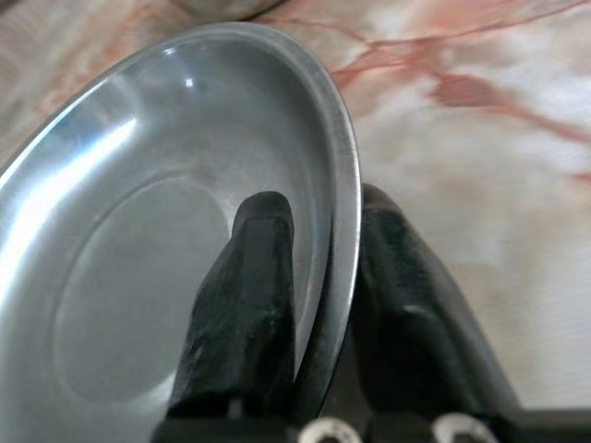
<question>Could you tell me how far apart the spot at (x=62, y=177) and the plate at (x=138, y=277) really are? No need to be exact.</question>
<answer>3 inches.</answer>
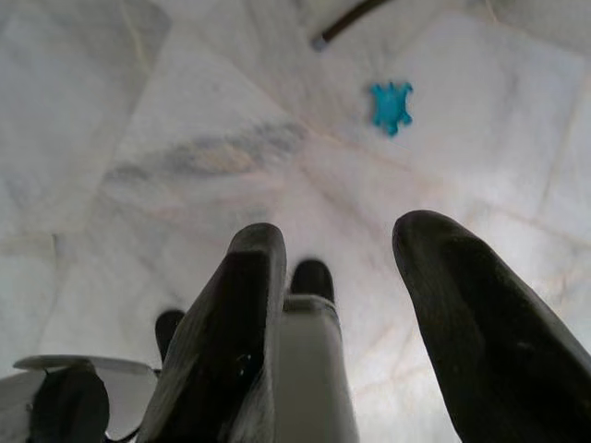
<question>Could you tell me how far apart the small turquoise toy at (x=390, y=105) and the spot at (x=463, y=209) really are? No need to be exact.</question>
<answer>8 inches.</answer>
